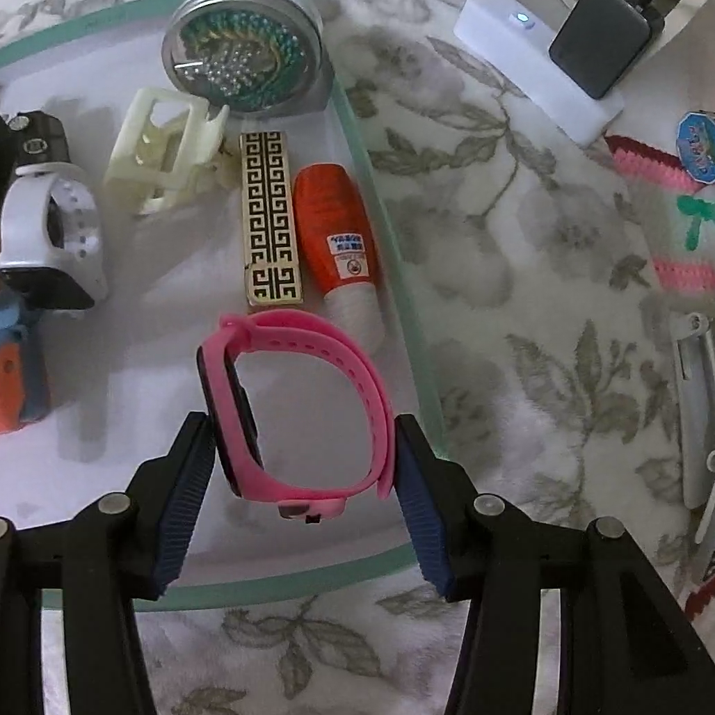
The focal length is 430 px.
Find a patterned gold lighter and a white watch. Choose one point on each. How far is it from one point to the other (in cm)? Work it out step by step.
Patterned gold lighter: pixel (272, 217), depth ≈ 16.1 cm
White watch: pixel (46, 238), depth ≈ 11.9 cm
Gap in the image plane ≈ 7.2 cm
Depth gap = 16.1 − 11.9 = 4.2 cm
Total distance = √(gap in the image plane² + depth gap²) = √(7.2² + 4.2²) = 8.3 cm
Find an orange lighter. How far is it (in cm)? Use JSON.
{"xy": [338, 245], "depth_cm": 15.3}
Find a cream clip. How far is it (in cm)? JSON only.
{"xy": [161, 154], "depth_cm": 15.9}
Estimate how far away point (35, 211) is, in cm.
11.6
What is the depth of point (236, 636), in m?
0.131
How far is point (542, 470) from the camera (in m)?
0.150
